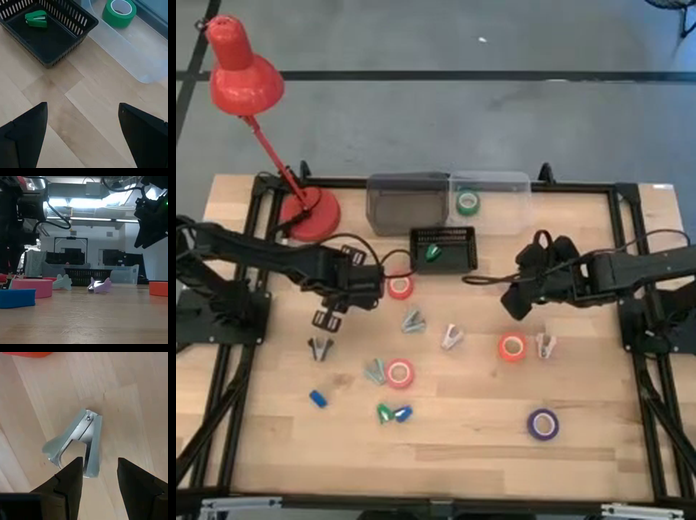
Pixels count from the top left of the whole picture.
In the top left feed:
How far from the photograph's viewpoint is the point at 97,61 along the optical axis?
0.276m

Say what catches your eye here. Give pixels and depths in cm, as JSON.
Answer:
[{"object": "green tape roll", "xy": [120, 11], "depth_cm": 31.0}, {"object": "green stapler", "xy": [36, 19], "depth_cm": 26.6}, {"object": "black basket", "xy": [61, 34], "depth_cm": 28.2}]

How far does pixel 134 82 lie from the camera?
10.78 inches

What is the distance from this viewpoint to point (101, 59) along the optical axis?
279 mm

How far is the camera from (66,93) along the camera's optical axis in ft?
0.794

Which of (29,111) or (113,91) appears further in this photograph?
(113,91)

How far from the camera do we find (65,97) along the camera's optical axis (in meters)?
0.239

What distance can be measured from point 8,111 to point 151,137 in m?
0.200

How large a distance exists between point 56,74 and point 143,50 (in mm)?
177

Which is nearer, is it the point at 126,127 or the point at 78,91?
the point at 126,127

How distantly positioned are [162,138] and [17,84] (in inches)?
8.50

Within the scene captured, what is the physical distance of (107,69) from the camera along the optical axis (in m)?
0.274

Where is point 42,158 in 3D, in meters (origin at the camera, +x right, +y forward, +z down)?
(-0.056, 0.200, 0.100)

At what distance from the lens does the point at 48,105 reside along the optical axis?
22.8 cm

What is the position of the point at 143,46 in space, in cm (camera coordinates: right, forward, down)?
(11.5, 30.8, -7.3)

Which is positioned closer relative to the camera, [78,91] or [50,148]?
[50,148]

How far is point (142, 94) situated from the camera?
0.878ft

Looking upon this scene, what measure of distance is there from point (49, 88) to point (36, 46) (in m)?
0.081
